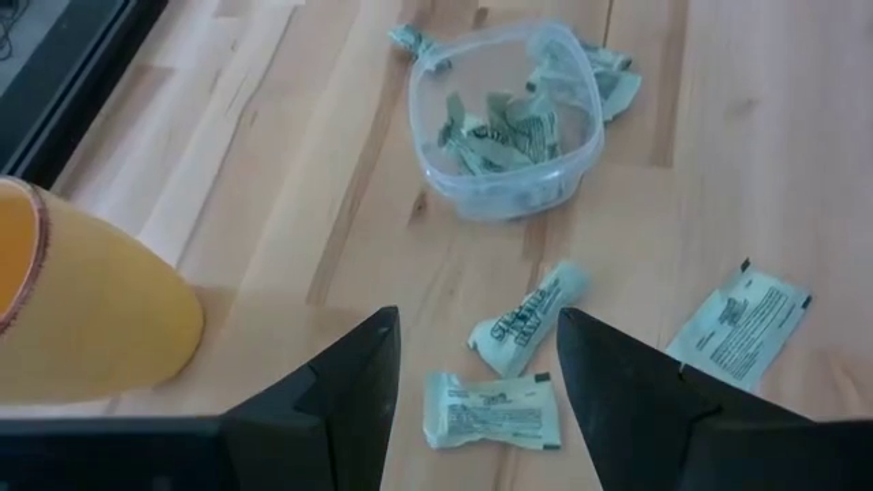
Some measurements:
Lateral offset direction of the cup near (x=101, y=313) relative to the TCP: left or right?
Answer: Left.
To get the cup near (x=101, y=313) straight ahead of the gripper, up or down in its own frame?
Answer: Down.
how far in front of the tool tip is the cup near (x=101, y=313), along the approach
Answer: 5.9 cm.
